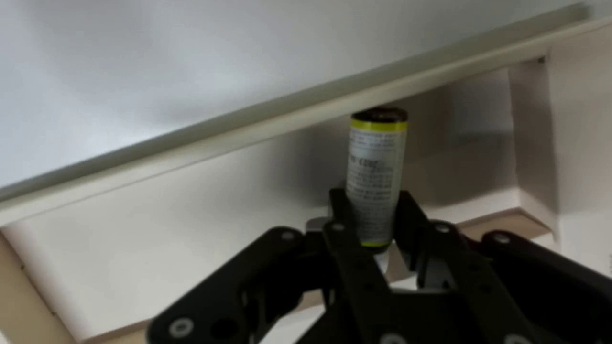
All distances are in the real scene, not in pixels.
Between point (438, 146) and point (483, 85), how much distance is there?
0.04 meters

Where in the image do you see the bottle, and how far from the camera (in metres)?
(375,162), 0.146 metres

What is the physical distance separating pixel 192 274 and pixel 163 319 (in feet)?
0.34

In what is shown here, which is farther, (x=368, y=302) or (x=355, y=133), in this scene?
(x=355, y=133)

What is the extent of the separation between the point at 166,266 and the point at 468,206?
16.1cm

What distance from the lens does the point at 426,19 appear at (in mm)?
157

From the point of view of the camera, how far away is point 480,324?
0.245 feet

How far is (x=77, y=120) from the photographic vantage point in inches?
6.03

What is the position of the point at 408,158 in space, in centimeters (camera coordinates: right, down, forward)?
(5.0, -0.7, 17.6)

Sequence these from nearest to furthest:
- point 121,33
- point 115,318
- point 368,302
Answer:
point 368,302
point 121,33
point 115,318

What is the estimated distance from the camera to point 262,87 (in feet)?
0.52

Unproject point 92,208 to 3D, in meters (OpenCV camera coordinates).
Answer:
(-0.101, 0.016, 0.165)

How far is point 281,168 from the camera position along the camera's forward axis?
17.0 centimetres

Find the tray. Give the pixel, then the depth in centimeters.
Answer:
[268,125], 14.5 centimeters

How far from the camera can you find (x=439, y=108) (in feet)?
0.56

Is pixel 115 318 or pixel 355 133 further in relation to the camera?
pixel 115 318

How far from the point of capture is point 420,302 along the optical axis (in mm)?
92

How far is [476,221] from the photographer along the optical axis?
190 mm
